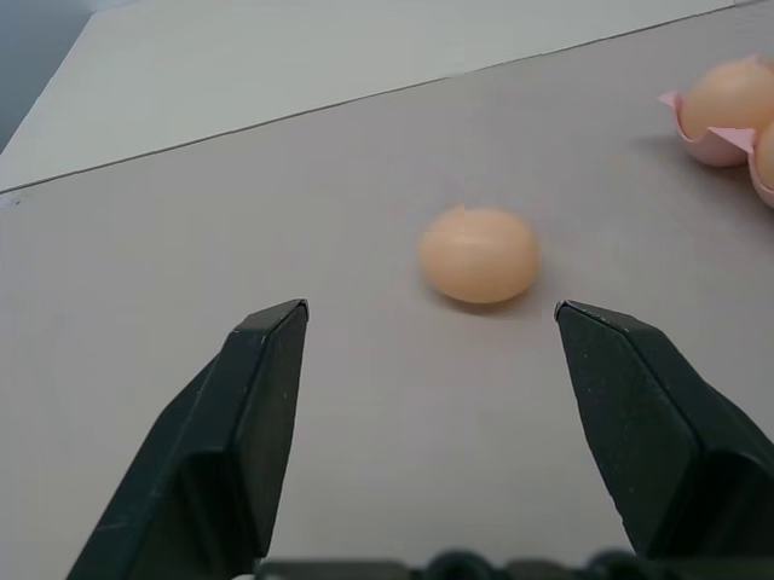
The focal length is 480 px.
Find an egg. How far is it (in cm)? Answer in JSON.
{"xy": [479, 254], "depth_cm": 18.0}
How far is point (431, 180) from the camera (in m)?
0.257
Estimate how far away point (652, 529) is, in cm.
6.8
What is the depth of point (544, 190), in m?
0.237
